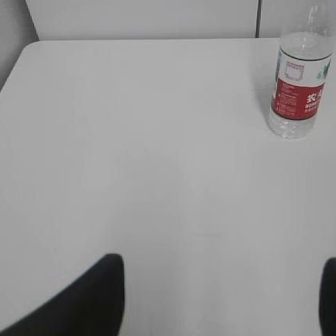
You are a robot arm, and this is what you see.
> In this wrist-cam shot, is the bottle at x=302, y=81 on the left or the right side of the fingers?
The bottle at x=302, y=81 lies to the gripper's right.
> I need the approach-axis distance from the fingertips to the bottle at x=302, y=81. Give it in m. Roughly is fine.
Along the tool axis, the bottle at x=302, y=81 sits beyond the tool tip by 0.35 m.
